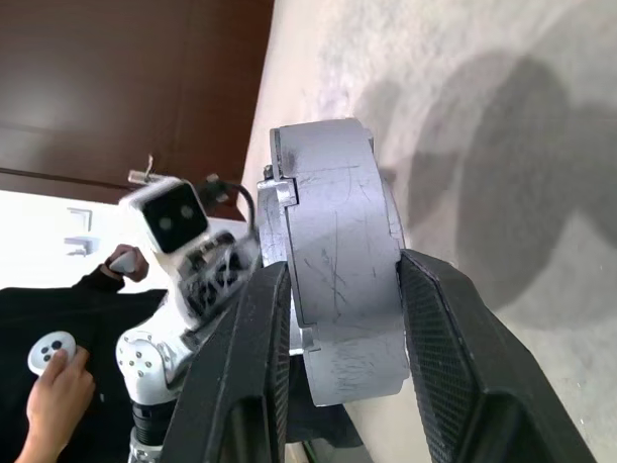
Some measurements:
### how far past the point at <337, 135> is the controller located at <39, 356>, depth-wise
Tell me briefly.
Close to 63.2 centimetres.

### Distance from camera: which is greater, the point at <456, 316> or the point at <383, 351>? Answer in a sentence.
I think the point at <383, 351>.

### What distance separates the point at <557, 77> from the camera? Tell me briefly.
Around 14.3 centimetres.

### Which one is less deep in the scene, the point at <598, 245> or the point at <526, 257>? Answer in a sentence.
The point at <598, 245> is nearer.

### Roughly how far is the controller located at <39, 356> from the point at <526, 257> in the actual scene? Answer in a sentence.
It's about 87.1 centimetres.

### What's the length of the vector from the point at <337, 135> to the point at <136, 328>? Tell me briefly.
Straight line: 29.6 centimetres.

